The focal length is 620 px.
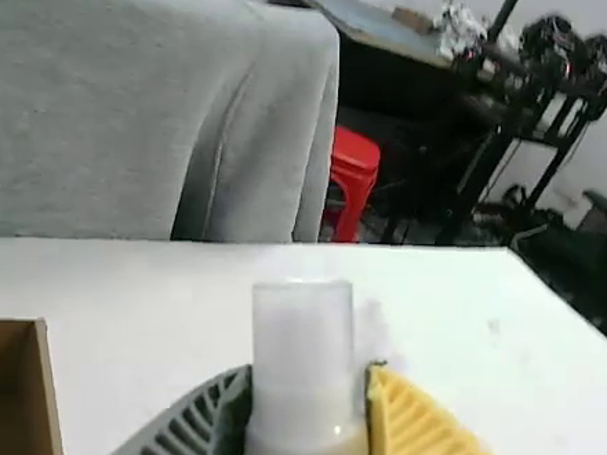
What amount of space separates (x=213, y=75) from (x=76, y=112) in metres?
0.087

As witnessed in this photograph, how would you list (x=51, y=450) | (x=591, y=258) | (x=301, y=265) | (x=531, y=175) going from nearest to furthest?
(x=51, y=450)
(x=301, y=265)
(x=591, y=258)
(x=531, y=175)

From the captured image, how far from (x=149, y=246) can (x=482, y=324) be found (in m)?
0.299

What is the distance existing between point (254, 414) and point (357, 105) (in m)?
1.808

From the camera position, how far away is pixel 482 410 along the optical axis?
45.0cm

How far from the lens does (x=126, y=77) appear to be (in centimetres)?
38.6

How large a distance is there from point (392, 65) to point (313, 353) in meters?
1.791

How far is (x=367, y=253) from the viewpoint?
597 mm

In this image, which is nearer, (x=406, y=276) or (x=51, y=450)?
(x=51, y=450)

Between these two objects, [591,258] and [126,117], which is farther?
[591,258]

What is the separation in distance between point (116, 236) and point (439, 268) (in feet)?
1.051

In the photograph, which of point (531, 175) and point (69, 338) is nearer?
point (69, 338)

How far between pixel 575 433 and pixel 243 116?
0.344 meters

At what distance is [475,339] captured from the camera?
0.530 metres

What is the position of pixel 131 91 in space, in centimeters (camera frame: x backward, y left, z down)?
(-39.3, 10.6, -8.3)

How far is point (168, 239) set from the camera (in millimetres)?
481

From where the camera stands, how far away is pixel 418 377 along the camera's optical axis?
45.7 cm

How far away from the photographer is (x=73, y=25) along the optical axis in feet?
1.168

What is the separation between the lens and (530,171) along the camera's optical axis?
2125mm

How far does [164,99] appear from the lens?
0.406 metres

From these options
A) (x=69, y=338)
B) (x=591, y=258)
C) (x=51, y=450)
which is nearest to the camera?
(x=51, y=450)

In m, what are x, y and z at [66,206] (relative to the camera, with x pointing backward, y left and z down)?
(-0.422, 0.157, -0.014)

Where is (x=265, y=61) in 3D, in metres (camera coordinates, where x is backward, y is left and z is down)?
(-0.426, 0.025, -0.112)
